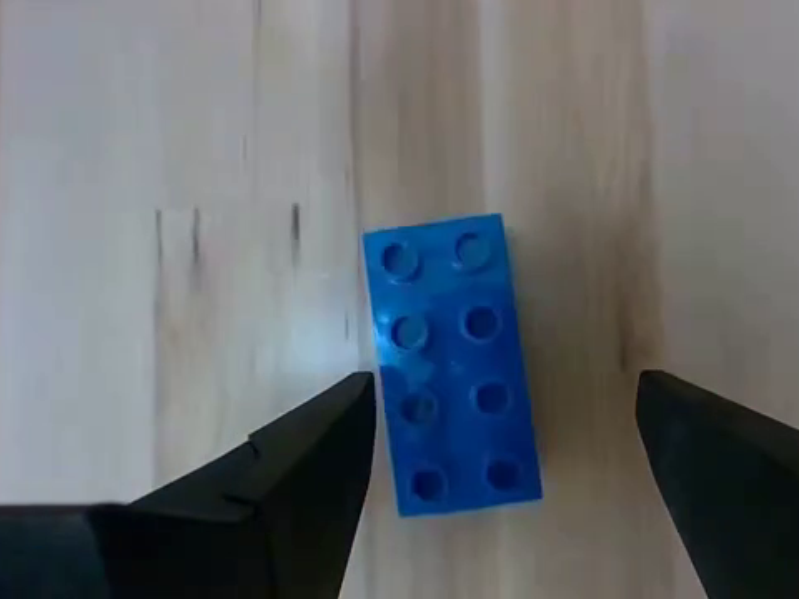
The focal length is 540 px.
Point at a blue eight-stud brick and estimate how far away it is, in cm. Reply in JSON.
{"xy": [451, 366], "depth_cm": 11.5}
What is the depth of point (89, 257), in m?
0.14
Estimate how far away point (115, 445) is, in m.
0.14
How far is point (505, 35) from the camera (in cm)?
14.3
